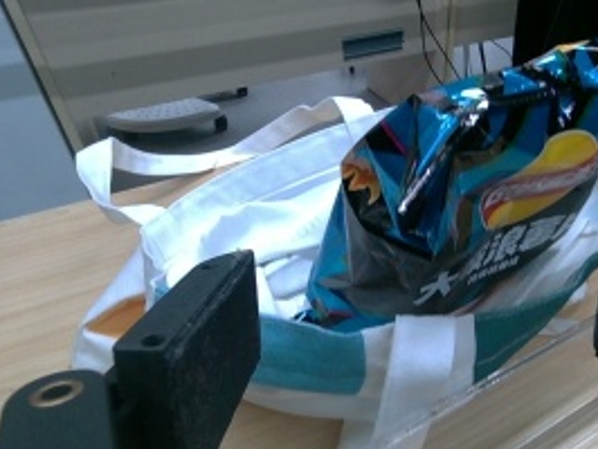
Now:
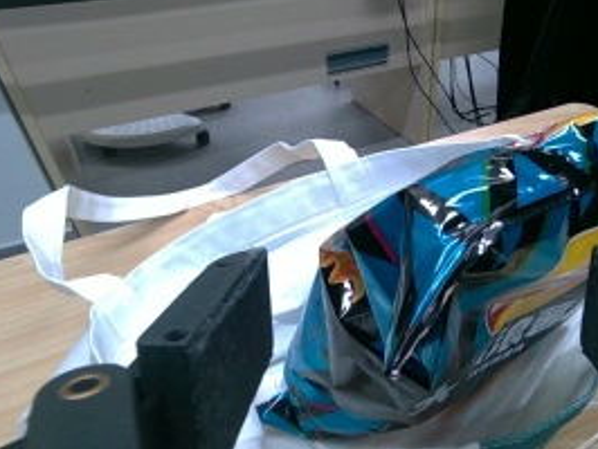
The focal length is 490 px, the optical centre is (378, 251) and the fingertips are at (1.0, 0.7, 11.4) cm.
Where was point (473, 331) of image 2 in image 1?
[469, 217]
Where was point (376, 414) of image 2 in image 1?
[388, 307]
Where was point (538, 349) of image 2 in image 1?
[531, 267]
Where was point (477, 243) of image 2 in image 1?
[467, 117]
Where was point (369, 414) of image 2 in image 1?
[382, 309]
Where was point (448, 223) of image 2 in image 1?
[446, 112]
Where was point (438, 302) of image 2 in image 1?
[436, 162]
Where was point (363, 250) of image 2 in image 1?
[378, 149]
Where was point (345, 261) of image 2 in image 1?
[363, 170]
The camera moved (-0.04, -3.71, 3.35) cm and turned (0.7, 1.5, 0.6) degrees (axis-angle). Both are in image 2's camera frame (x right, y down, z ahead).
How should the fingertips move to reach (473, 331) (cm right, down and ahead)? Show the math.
Match in image 1: (469, 217)
Lens distortion: small
With the camera's turn undone = (469, 217) rotated by (-0.7, -1.5, -0.6) degrees = (455, 222)
Shift in y = 222 - 331 = -109 px
Pixels from centre = 222 - 251 = -29 px
Depth = (focal length * move down - pixels from centre * move ahead) / shift = (490 * (-3.71) - (-29) * 3.35) / (-109) = (-1817.9 - (-97.15)) / (-109) = -1720.75 / (-109) = 15.8 cm
Right of the camera = (x - centre x) * depth / focal length = (473 - 378) * 15.8 / 490 = 3.1 cm
Down from the camera = (y - centre y) * depth / focal length = (331 - 251) * 15.8 / 490 = 2.6 cm
From the fingertips = (right, down, depth) - fingertips = (3.1, 2.6, 15.8) - (1.0, 0.7, 11.4) = (2.1, 1.9, 4.4) cm
If I closed now, would that point be between the fingertips? no
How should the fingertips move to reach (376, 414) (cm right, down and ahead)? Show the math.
Match in image 1: (388, 307)
Lens distortion: small
With the camera's turn undone = (388, 307) rotated by (-0.7, -1.5, -0.6) degrees = (376, 313)
Shift in y = 313 - 414 = -101 px
Pixels from centre = 313 - 251 = 62 px
Depth = (focal length * move down - pixels from centre * move ahead) / shift = (490 * (-3.71) - 62 * 3.35) / (-101) = (-1817.9 - 207.7) / (-101) = -2025.6 / (-101) = 20.1 cm
Right of the camera = (x - centre x) * depth / focal length = (376 - 378) * 20.1 / 490 = -0.1 cm
Down from the camera = (y - centre y) * depth / focal length = (414 - 251) * 20.1 / 490 = 6.7 cm
From the fingertips = (right, down, depth) - fingertips = (-0.1, 6.7, 20.1) - (1.0, 0.7, 11.4) = (-1.1, 6.0, 8.7) cm
If I closed now, would that point be between the fingertips? no
